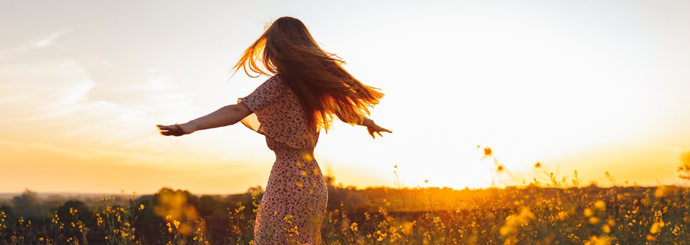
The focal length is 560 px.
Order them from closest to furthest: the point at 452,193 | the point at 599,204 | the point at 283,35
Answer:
the point at 599,204 → the point at 283,35 → the point at 452,193

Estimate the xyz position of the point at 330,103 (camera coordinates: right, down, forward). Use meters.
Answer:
(-0.09, -0.12, 3.48)

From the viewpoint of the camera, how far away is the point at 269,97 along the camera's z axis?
320 cm

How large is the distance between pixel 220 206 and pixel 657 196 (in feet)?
23.7

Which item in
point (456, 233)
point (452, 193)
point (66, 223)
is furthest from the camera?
point (66, 223)

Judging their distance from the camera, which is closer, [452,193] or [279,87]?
[279,87]

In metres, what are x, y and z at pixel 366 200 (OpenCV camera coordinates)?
(0.33, 1.20, 8.64)

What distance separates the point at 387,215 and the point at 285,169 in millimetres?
2516

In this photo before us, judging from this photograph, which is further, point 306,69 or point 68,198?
point 68,198

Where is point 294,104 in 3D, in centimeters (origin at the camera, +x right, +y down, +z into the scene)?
(-30, -11, 335)

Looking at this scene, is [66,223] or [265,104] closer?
[265,104]

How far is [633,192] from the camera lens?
22.6 feet

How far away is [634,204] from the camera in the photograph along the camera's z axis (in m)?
5.97

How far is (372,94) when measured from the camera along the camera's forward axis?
3722 millimetres

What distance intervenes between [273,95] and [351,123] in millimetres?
792

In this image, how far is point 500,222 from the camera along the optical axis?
16.2 feet

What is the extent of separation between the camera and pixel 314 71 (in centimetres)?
330

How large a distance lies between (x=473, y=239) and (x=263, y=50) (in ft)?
5.49

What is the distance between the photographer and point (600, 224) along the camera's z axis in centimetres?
395

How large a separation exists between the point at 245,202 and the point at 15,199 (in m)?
4.42

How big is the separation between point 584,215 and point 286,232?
5.81 feet

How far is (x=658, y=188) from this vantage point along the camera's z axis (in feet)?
12.9

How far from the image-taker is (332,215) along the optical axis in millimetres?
8137
